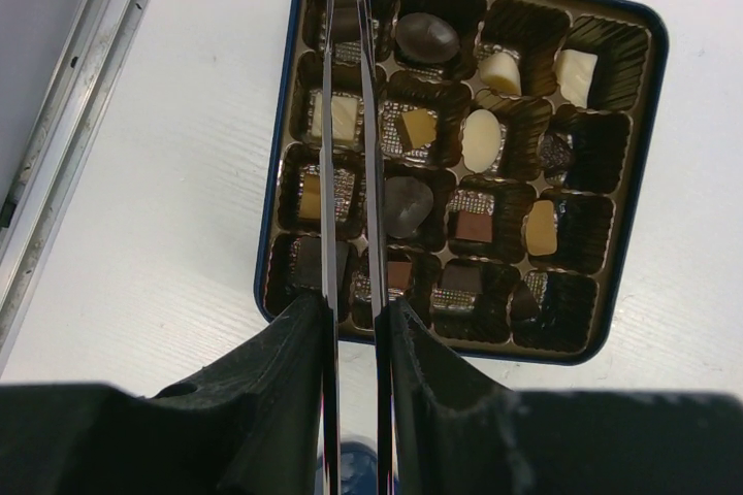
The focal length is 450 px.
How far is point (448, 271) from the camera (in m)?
0.245
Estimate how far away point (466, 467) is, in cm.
4.1
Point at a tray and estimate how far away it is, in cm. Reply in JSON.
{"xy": [613, 30], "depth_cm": 22.6}
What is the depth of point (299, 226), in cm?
23.0
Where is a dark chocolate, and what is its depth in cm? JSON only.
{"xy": [427, 38], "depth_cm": 22.7}
